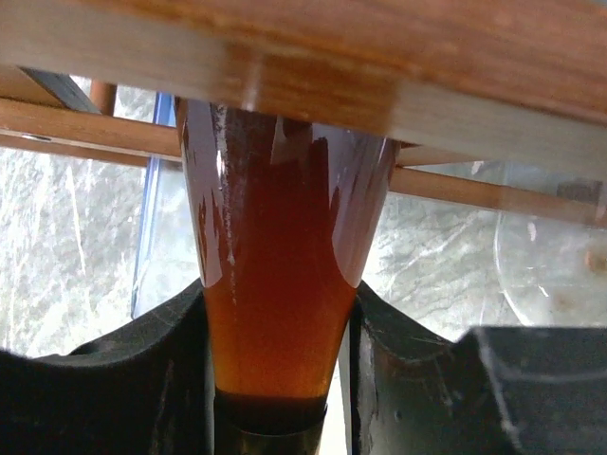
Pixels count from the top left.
> Is pixel (193, 323) more than 40 mm from where the picture was taken? (Y/N)
Y
> Let me check the distance from pixel (193, 323) to pixel (17, 153). Roughly is fine.
427 mm
> Taking 800 mm as the threshold, is pixel (117, 276) beyond it from the camera? (Y/N)
N
> Say the depth of pixel (236, 226). Roughly is fine.
82 mm
> What's the range from the camera to pixel (58, 185)? Roughly is fine.
377 mm
